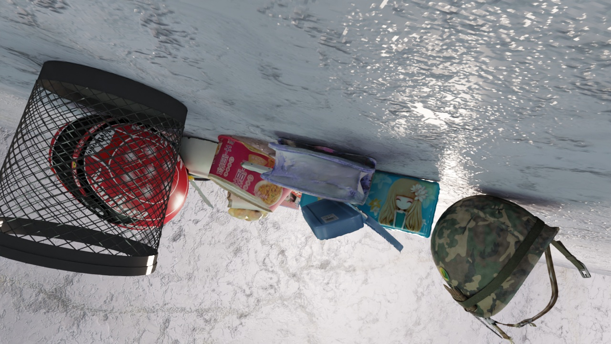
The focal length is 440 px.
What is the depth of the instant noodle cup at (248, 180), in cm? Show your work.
Edges: (217, 144), (289, 193)
Physical size ≈ 16.2 cm
Size in pixels = sqrt((289 - 217)^2 + (193 - 144)^2) = 87 px
Depth = focal length * physical size / size in pixels = 440 * 16.2 / 87 = 81.9 cm
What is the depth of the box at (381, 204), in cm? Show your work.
Edges: (303, 193), (432, 223)
Physical size ≈ 23.8 cm
Size in pixels = sqrt((432 - 303)^2 + (223 - 193)^2) = 132 px
Depth = focal length * physical size / size in pixels = 440 * 23.8 / 132 = 79.3 cm
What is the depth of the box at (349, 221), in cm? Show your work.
Edges: (301, 206), (402, 247)
Physical size ≈ 15.4 cm
Size in pixels = sqrt((402 - 301)^2 + (247 - 206)^2) = 109 px
Depth = focal length * physical size / size in pixels = 440 * 15.4 / 109 = 62.2 cm
